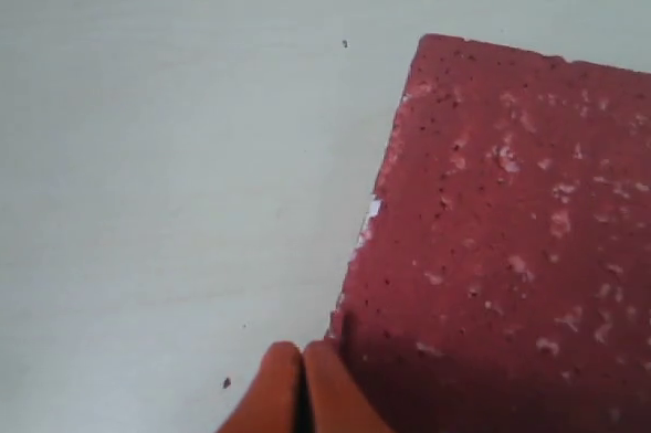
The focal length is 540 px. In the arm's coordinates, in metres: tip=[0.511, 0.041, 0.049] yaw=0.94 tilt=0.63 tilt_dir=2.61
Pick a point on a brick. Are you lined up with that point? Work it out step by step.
Brick: pixel (508, 253)
Spot straight below the gripper: (314, 386)
Error right in the image ≈ 0.050 m
Error up in the image ≈ 0.032 m
Image right, in the arm's axes = (cos(yaw), sin(yaw)) = (cos(0.94), sin(0.94)) = (0.590, 0.808)
Image up, in the arm's axes = (-sin(yaw), cos(yaw)) = (-0.808, 0.590)
Move = error right × image right + error up × image up = 0.050 × (0.590, 0.808) + 0.032 × (-0.808, 0.590) = (0.004, 0.059) m
Goal = tip + move = (0.511, 0.041) + (0.004, 0.059) = (0.515, 0.100) m
Length of the move = √(0.004² + 0.059²) = 0.059 m
Lined up (within 0.02 m)? 0.059 ≥ 0.02, so no
